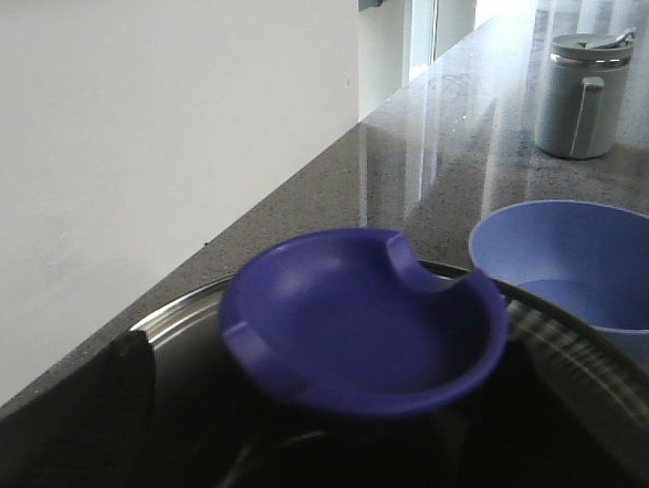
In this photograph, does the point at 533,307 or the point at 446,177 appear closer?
the point at 533,307

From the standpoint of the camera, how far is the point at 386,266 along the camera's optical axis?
138mm

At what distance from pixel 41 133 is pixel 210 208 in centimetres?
18.4

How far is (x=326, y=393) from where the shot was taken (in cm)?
10.1

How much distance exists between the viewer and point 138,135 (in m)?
0.39

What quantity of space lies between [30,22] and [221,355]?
22.6 centimetres

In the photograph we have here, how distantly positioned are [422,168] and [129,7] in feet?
1.21

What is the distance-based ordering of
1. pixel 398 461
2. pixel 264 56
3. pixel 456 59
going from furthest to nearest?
1. pixel 456 59
2. pixel 264 56
3. pixel 398 461

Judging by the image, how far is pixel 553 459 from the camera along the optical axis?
0.272 feet

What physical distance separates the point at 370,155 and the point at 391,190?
0.320 feet

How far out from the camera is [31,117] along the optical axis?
316 mm

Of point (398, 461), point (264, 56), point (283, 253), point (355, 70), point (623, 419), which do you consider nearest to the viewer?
point (623, 419)

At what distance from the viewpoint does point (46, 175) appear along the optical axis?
1.097ft

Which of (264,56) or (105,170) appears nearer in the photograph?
(105,170)

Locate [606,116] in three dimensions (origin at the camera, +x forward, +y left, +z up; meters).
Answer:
(0.597, -0.309, 0.140)

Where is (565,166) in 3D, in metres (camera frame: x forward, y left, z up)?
(0.615, -0.271, 0.087)

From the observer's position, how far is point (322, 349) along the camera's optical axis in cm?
12.6

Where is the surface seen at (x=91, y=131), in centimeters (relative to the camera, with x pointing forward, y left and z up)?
(35.6, 15.3, 7.4)

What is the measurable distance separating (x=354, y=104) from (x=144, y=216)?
39.8 cm

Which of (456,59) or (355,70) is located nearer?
(355,70)

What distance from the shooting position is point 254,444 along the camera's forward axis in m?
0.24

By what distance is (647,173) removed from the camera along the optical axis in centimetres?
59.4

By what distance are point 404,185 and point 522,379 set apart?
51.0cm
